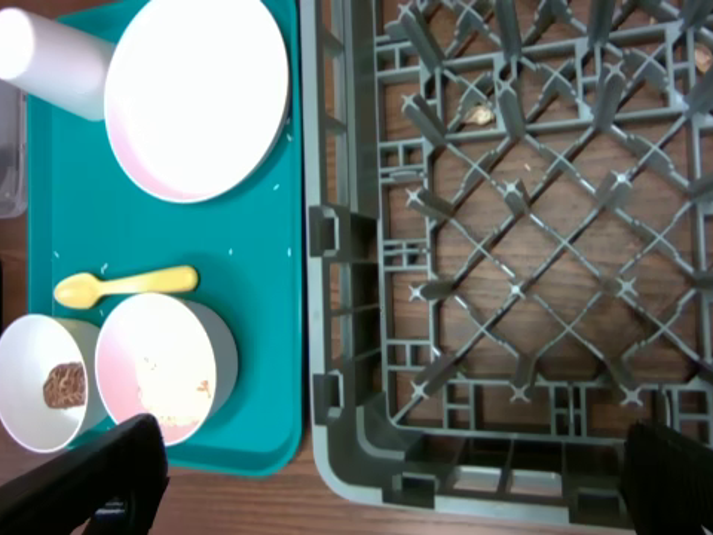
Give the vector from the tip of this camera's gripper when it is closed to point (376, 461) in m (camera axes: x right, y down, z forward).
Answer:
(0.006, 0.084, 0.200)

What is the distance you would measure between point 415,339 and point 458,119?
157mm

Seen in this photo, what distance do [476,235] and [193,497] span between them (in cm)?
33.5

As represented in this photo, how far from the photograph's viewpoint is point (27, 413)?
0.463 m

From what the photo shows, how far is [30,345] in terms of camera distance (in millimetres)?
465

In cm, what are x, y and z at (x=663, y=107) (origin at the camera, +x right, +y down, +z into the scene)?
(19.2, -10.0, 28.5)

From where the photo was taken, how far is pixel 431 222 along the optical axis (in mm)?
337

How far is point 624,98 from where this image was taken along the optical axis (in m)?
0.294

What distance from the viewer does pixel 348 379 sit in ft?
0.968

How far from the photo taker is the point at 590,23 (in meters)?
0.283

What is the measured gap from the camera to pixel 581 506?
0.227m

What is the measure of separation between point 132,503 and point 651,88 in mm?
339

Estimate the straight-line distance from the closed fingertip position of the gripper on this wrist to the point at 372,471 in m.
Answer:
0.205

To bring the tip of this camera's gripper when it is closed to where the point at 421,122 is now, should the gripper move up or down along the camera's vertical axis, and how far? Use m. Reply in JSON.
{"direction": "up", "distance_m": 0.121}

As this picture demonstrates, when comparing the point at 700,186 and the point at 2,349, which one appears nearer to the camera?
the point at 700,186

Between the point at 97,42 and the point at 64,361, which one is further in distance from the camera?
the point at 64,361

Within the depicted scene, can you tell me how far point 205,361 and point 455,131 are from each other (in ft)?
0.882

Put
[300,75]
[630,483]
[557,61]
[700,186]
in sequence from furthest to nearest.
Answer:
[300,75] > [557,61] > [700,186] > [630,483]

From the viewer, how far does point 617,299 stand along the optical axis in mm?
298

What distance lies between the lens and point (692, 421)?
0.276m

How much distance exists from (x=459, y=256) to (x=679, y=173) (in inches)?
5.79

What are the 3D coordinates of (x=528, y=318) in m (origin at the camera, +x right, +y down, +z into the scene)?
(0.117, 0.035, 0.320)

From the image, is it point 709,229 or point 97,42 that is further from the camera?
point 97,42

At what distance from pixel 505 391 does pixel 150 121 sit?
37.6 centimetres

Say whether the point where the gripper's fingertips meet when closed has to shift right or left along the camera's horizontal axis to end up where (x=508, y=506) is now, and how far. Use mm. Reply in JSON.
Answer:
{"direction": "right", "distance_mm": 69}

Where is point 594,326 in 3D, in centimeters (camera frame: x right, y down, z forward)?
(15.5, 3.8, 30.3)

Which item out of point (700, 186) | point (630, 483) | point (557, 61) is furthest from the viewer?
point (557, 61)
